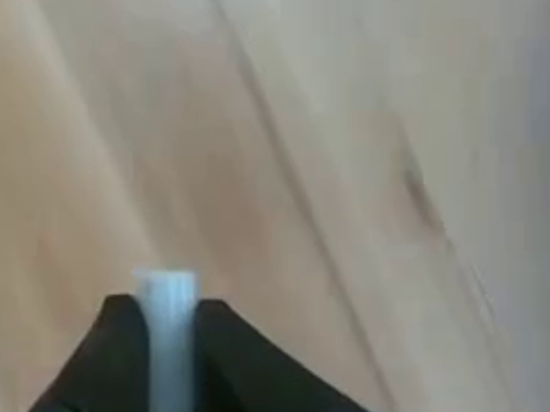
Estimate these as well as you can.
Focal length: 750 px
The surface at (417, 35) is at a depth of 7 inches.
Measured from the camera, the surface at (367, 364) is 7 inches away.
In camera coordinates, the surface at (17, 254) has a depth of 6 inches.
The surface at (417, 35) and the surface at (79, 118) are 3 inches apart.
